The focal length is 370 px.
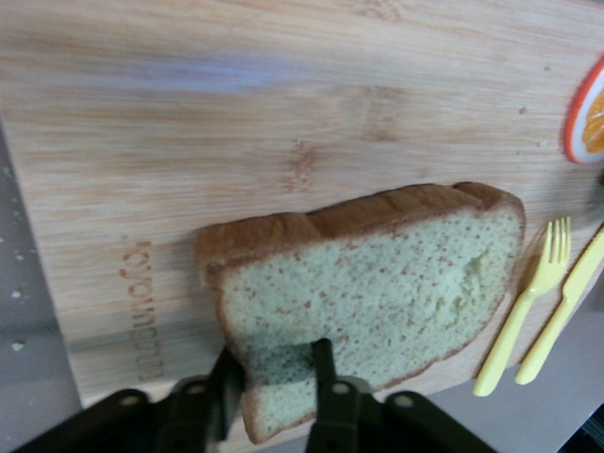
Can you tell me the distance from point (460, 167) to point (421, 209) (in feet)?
0.110

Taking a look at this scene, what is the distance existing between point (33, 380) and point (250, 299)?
0.099m

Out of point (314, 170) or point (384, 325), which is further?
point (384, 325)

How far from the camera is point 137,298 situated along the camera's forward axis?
12.6cm

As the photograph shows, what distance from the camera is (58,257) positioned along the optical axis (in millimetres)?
109

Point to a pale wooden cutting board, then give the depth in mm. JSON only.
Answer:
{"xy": [236, 123], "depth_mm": 109}

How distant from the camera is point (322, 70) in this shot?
0.366 feet

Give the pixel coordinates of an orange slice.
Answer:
(590,113)

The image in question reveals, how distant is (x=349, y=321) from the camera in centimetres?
15.0

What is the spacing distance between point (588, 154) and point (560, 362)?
288mm

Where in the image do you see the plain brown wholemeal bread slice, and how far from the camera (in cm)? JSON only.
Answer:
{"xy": [377, 293], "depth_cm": 14.9}

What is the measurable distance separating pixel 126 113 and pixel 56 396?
0.129m

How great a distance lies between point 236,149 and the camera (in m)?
0.114

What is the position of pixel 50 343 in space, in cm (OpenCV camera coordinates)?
(-9.7, 4.4, 13.9)

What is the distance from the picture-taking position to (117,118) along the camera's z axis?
9.7 centimetres

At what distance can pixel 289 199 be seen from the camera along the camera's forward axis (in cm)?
13.0

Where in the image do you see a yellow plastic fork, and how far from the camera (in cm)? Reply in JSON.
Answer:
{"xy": [524, 306], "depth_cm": 23.1}

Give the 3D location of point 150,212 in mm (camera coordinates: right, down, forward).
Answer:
(-48, -5, 113)

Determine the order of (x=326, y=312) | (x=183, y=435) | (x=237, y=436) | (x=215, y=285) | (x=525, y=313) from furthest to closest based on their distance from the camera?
1. (x=525, y=313)
2. (x=237, y=436)
3. (x=326, y=312)
4. (x=215, y=285)
5. (x=183, y=435)

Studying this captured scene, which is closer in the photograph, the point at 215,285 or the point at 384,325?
the point at 215,285

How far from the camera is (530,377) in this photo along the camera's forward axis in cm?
29.5
